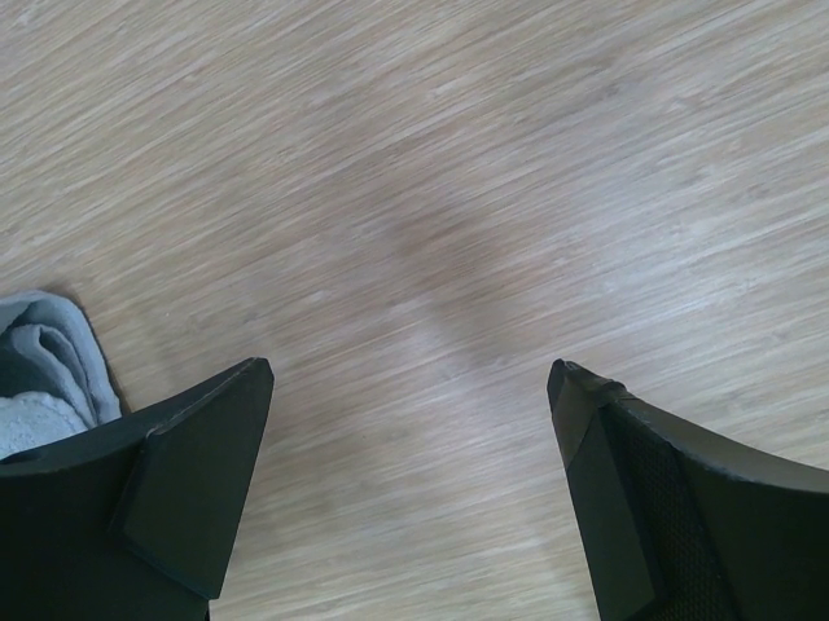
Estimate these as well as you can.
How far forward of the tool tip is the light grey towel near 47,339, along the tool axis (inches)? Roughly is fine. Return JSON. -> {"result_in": 4}
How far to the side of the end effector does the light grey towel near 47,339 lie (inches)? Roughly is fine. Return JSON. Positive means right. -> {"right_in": -8}
